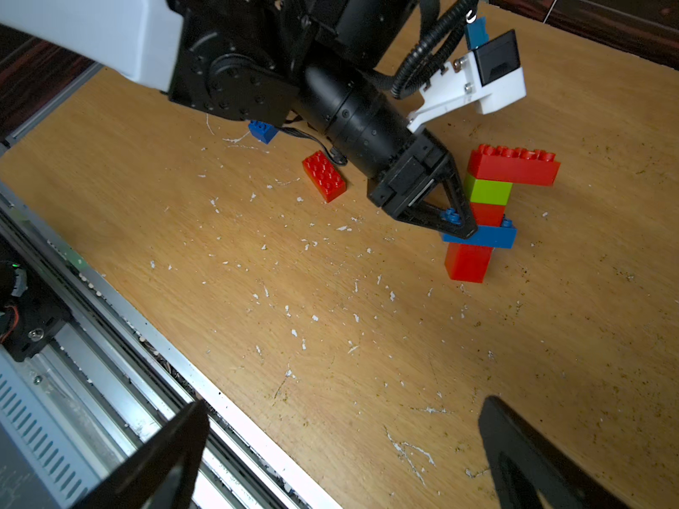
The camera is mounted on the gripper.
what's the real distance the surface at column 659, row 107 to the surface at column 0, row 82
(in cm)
approximately 105.1cm

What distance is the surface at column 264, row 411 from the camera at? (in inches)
approximately 12.5in

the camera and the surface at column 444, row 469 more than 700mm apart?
no

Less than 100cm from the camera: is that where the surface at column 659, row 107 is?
yes

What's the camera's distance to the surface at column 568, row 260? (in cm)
approximately 34.3cm

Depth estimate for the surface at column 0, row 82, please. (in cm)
approximately 49.2cm

